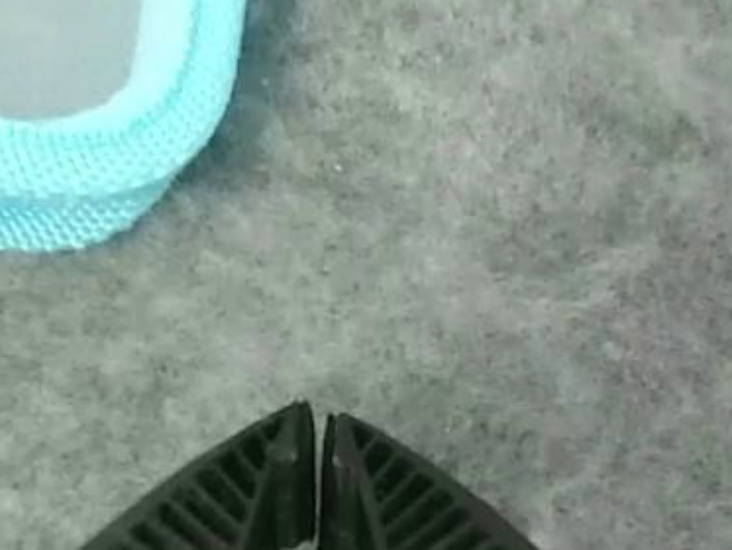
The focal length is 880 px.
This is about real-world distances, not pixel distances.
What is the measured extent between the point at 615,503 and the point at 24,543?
0.090m

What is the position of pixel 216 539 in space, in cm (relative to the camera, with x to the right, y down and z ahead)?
(-1.7, 3.0, 10.0)

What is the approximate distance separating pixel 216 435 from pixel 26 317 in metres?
0.033

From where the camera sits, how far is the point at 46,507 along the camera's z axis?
13.1cm

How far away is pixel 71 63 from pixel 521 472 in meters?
0.094

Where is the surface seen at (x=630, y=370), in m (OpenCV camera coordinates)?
(0.043, 0.015, 0.142)

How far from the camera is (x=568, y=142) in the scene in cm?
14.5

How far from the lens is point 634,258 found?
14.4 cm

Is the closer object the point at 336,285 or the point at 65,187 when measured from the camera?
the point at 65,187

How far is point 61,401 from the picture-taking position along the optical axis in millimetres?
133

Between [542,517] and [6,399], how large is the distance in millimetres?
83

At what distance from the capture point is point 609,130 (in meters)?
0.146

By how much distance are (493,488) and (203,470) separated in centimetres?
4.9

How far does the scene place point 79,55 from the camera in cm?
13.8

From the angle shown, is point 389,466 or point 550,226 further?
point 550,226

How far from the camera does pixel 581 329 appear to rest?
0.141 metres

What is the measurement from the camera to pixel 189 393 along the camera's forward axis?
0.441ft

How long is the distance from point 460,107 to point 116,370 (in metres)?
0.068

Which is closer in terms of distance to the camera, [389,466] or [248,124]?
[389,466]

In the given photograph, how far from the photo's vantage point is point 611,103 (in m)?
0.147

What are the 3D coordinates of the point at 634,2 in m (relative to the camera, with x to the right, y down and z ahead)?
(0.045, -0.046, 0.149)
